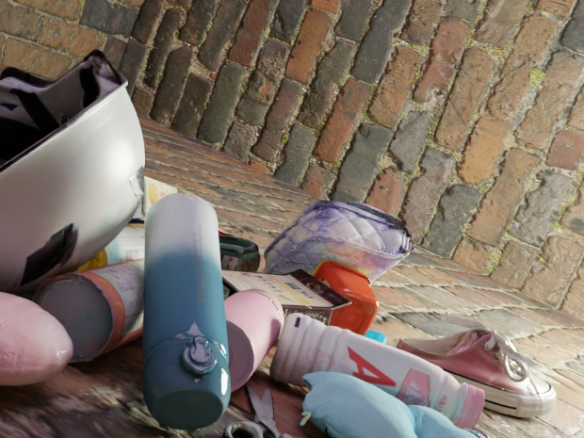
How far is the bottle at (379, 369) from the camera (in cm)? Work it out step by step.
Edges: (276, 345), (483, 405)
Actual size parallel to the image plane ≈ 20.2 cm
Apparent size = √((483 - 276)² + (405 - 345)²) = 216 px
Focal length ≈ 860 px
Distance from the camera = focal length × actual size / apparent size = 860 × 20.2 / 216 = 80.4 cm
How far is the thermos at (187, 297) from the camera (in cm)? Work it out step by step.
Edges: (186, 193), (186, 431)
Actual size parallel to the image plane ≈ 18.2 cm
Apparent size = 431 - 193 = 238 px
Distance from the camera = focal length × actual size / apparent size = 860 × 18.2 / 238 = 65.8 cm
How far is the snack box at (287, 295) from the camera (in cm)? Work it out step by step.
Edges: (222, 276), (348, 303)
Actual size parallel to the image plane ≈ 14.5 cm
Apparent size = √((348 - 222)² + (303 - 276)²) = 129 px
Distance from the camera = focal length × actual size / apparent size = 860 × 14.5 / 129 = 96.7 cm
